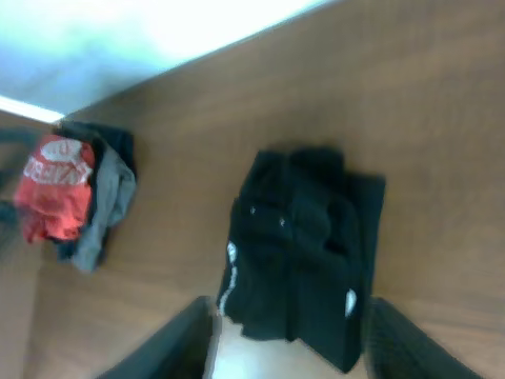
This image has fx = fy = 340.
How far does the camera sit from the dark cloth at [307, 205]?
approximately 362 millimeters
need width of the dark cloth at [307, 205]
approximately 177 millimeters
